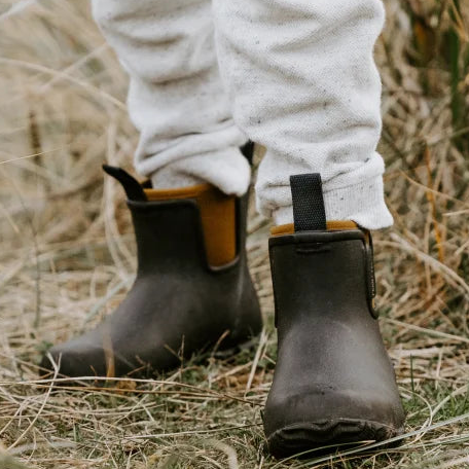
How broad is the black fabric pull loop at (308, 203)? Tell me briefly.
About 0.9 inches.
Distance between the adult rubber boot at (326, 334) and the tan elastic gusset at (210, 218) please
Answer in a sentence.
The distance is about 9.8 inches.
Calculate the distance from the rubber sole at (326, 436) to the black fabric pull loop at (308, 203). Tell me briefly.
About 7.0 inches.
